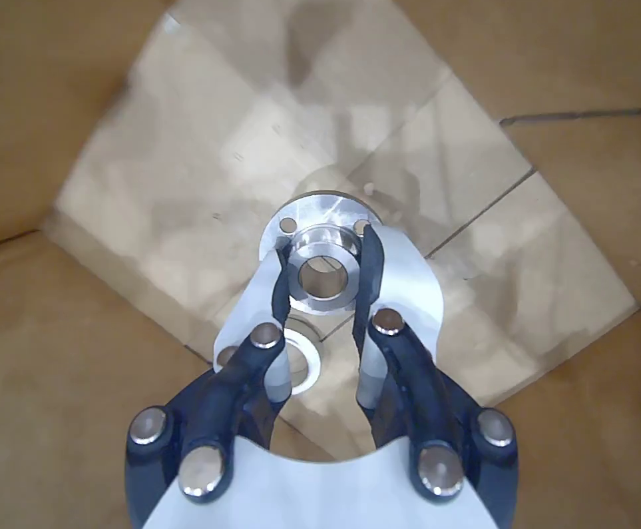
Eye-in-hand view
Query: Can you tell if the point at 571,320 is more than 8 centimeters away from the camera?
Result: Yes.
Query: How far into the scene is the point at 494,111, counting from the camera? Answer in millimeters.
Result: 137 millimeters.
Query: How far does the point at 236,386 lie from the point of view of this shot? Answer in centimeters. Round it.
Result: 8 centimeters.
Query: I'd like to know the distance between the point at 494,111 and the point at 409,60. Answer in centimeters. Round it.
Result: 5 centimeters.
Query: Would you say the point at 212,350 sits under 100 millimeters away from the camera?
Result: No.
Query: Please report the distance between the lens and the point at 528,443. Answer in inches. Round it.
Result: 7 inches.
